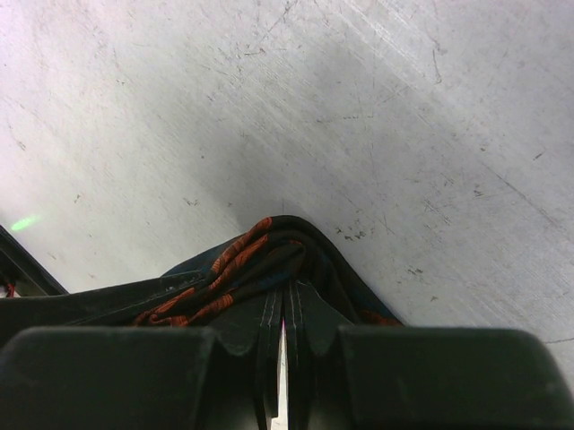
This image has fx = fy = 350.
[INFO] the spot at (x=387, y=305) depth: 138 millimetres
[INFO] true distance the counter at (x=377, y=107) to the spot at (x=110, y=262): 212 millimetres
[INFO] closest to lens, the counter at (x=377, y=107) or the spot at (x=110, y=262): the counter at (x=377, y=107)
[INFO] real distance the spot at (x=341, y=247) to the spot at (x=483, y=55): 77 millimetres
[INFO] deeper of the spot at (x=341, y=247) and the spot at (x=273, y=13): the spot at (x=341, y=247)
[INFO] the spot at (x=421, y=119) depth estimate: 99 millimetres
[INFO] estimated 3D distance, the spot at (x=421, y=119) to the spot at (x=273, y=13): 55 millimetres
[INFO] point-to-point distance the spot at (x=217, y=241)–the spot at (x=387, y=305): 84 millimetres
